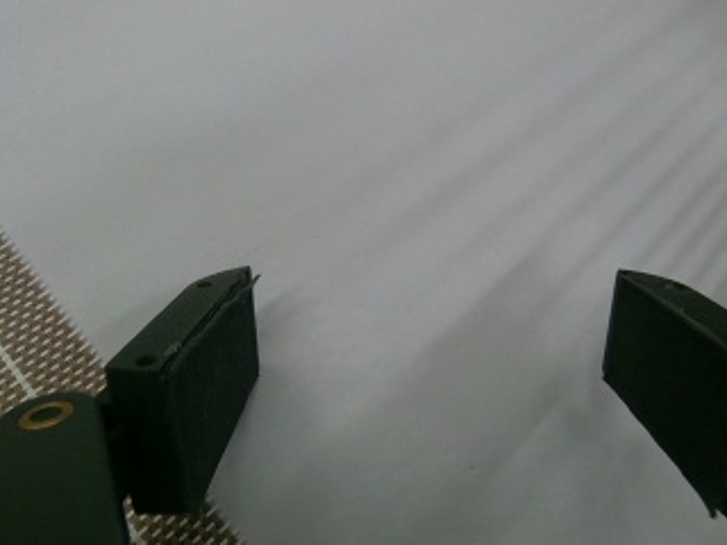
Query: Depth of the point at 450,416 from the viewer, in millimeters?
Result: 107
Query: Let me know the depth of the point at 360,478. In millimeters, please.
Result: 100
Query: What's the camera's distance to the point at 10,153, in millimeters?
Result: 123
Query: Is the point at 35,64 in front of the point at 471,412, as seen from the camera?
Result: No.
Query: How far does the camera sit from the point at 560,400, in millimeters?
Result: 110
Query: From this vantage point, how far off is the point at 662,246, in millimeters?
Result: 131
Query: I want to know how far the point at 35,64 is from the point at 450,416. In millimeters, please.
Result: 140
